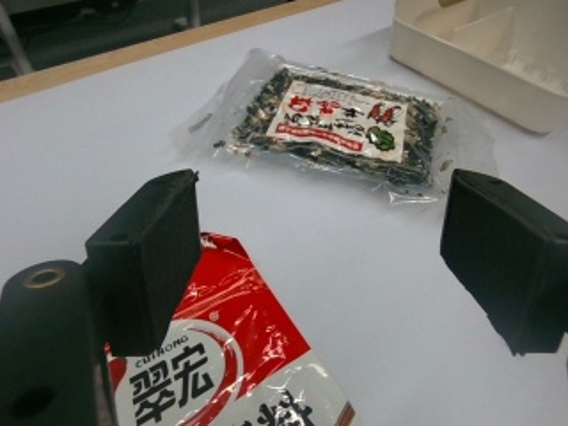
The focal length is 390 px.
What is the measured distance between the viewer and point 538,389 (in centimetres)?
22.0

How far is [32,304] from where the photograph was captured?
0.07 m

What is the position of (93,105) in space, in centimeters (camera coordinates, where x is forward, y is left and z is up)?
(37.7, 18.4, 10.4)

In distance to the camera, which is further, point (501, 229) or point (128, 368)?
point (128, 368)

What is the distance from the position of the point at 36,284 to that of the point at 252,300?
17.9 cm

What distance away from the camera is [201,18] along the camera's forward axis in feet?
6.73

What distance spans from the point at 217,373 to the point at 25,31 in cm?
217.8

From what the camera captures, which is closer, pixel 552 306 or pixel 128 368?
pixel 552 306

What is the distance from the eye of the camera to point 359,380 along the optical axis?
8.58 inches

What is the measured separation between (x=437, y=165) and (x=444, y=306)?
0.13 metres

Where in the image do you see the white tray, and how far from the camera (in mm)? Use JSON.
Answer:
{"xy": [533, 54], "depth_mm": 456}

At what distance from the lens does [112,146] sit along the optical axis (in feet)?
1.11

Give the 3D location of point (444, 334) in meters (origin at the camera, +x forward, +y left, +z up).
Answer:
(0.240, -0.102, -0.077)

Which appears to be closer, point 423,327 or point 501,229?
point 501,229

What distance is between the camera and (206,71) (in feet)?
1.42

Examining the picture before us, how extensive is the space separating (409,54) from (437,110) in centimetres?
10.2

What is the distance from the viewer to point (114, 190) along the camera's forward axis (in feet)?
1.00

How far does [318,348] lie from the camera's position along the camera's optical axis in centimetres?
22.9
